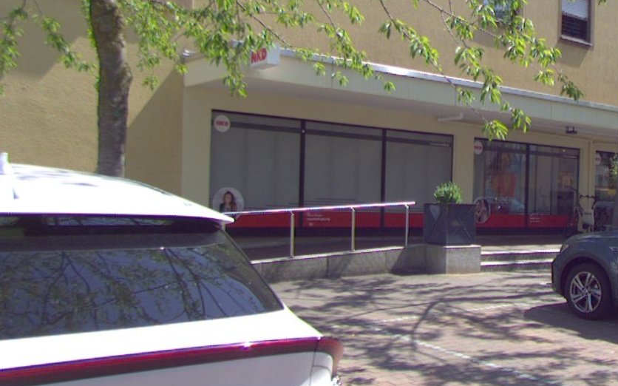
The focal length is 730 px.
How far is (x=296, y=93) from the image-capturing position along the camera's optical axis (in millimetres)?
13953

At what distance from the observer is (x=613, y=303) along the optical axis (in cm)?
808

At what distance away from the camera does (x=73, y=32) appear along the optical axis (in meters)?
12.5

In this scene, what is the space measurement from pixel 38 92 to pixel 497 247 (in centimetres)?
831

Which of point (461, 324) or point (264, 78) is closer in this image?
point (461, 324)

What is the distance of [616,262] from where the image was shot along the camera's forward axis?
7.88 meters

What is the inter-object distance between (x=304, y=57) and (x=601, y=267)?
6.04 m

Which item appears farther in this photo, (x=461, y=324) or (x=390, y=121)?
(x=390, y=121)

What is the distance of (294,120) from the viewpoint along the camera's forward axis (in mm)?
14688

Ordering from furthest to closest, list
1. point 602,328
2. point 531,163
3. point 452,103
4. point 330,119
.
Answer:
point 531,163 → point 330,119 → point 452,103 → point 602,328

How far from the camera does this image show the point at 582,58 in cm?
1854

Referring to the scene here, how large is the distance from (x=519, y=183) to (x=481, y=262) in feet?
22.6

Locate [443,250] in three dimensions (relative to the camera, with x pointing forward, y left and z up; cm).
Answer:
(1200, -224, -91)

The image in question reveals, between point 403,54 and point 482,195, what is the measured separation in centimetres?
382

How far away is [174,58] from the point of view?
1116 cm

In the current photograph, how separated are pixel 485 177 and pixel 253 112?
21.8ft

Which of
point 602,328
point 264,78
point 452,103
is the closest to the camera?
point 602,328

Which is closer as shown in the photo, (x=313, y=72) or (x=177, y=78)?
(x=313, y=72)

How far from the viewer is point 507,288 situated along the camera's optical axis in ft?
33.7

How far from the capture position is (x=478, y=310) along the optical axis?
871 cm

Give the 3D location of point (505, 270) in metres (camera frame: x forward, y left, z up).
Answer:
(12.71, -3.50, -1.34)

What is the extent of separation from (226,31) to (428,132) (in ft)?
31.7

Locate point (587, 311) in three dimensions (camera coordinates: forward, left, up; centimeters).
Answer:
(823, -328, -135)
